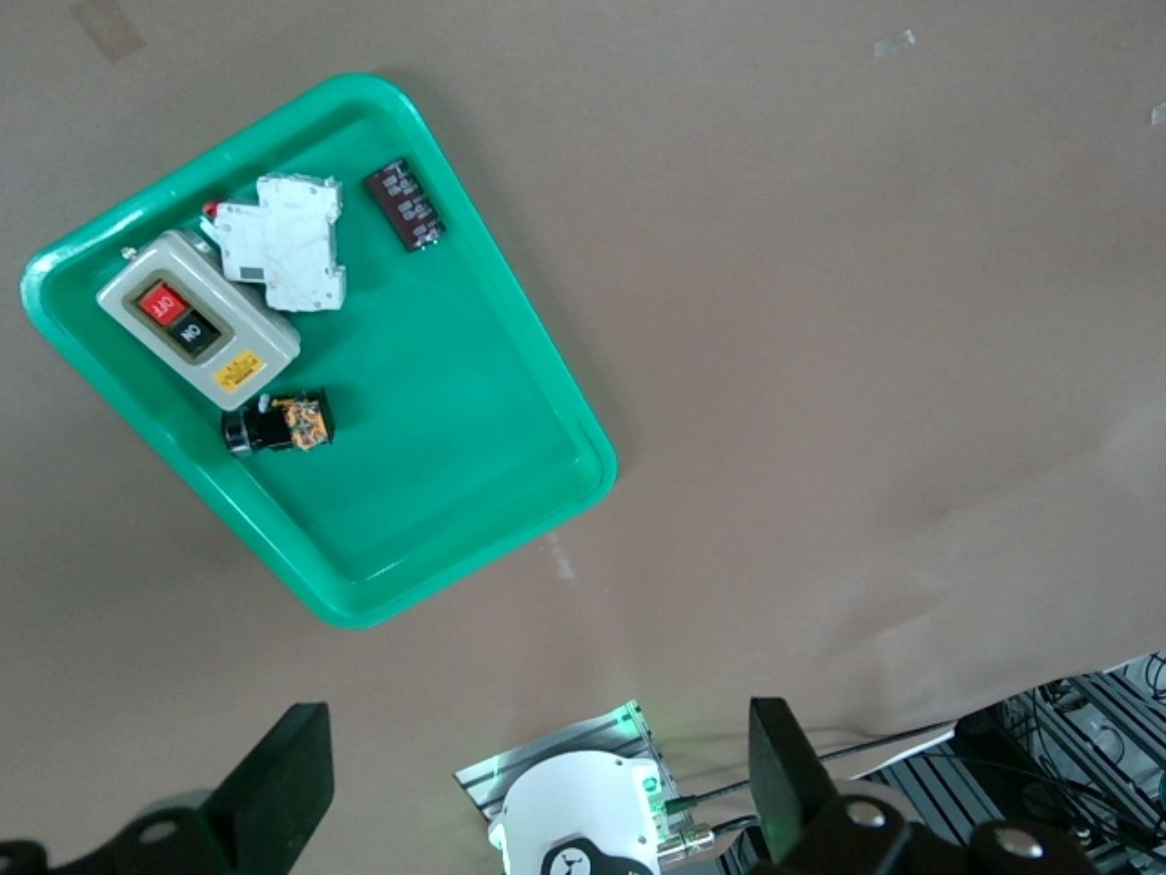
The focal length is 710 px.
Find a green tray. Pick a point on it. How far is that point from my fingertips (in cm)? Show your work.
Where the fingertips would meet: pixel (544, 712), depth ≈ 16.4 cm
Green tray: pixel (470, 445), depth ≈ 53.4 cm
Forward = object depth − fingertip depth = 53.4 − 16.4 = 37.0 cm
Right of the fingertips ≈ -7.9 cm
Down from the fingertips ≈ -6.2 cm
Straight-line distance = √(forward² + right² + down²) = √(37.0² + (-7.9)² + (-6.2)²) = 38.3 cm
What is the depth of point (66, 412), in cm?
46.7
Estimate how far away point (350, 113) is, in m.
0.415
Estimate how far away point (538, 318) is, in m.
0.476
